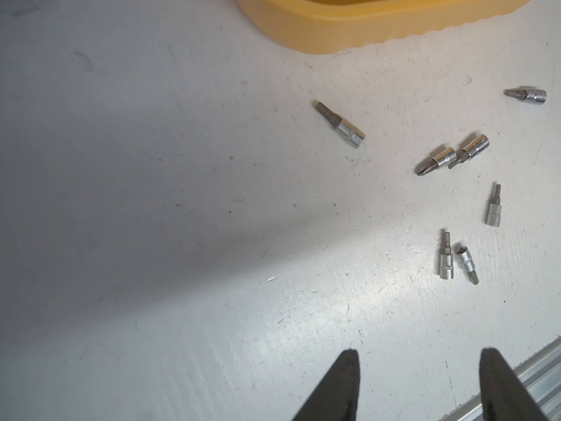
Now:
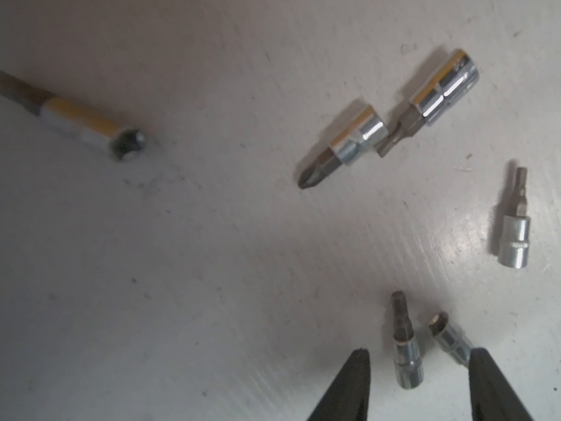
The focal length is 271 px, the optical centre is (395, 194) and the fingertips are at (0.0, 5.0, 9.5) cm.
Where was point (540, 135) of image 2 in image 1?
[504, 173]
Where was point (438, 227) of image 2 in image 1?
[464, 205]
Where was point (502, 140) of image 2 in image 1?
[491, 172]
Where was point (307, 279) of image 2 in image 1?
[408, 219]
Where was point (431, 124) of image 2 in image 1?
[469, 160]
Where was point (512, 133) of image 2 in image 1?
[495, 170]
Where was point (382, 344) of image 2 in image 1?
[433, 259]
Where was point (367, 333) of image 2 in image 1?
[428, 253]
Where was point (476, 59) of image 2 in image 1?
[488, 139]
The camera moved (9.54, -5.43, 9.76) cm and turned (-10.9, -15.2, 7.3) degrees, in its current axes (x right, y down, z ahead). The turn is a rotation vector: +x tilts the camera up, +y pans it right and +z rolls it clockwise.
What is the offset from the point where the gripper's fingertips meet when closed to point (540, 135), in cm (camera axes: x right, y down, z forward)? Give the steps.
In image 1: (504, 173)
Lens distortion: small
Without the rotation = (504, 173) rotated by (10.9, 15.2, -7.3) degrees = (599, 89)
Disparity in x = 599 - 540 = 59 px
Pixels from centre = 599 - 395 = 204 px
Depth = (focal length * move right - pixels from centre * move ahead) / disparity = (271 * 9.54 - 204 * 9.76) / 59 = (2585.34 - 1991.04) / 59 = 594.3 / 59 = 10.1 cm
Right of the camera = (x - centre x) * depth / focal length = (540 - 395) * 10.1 / 271 = 5.4 cm
Down from the camera = (y - centre y) * depth / focal length = (135 - 194) * 10.1 / 271 = -2.2 cm
Offset = (right, down, depth) - fingertips = (5.4, -2.2, 10.1) - (0.0, 5.0, 9.5) = (5.4, -7.2, 0.6) cm
If I closed now, would that point be between the fingertips? no
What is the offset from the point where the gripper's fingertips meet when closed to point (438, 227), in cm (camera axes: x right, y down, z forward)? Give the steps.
In image 1: (464, 205)
Lens distortion: small
Without the rotation = (464, 205) rotated by (10.9, 15.2, -7.3) degrees = (547, 136)
Disparity in x = 547 - 438 = 109 px
Pixels from centre = 547 - 395 = 152 px
Depth = (focal length * move right - pixels from centre * move ahead) / disparity = (271 * 9.54 - 152 * 9.76) / 109 = (2585.34 - 1483.52) / 109 = 1101.82 / 109 = 10.1 cm
Right of the camera = (x - centre x) * depth / focal length = (438 - 395) * 10.1 / 271 = 1.6 cm
Down from the camera = (y - centre y) * depth / focal length = (227 - 194) * 10.1 / 271 = 1.2 cm
Offset = (right, down, depth) - fingertips = (1.6, 1.2, 10.1) - (0.0, 5.0, 9.5) = (1.6, -3.8, 0.6) cm
If I closed now, would that point be between the fingertips? no
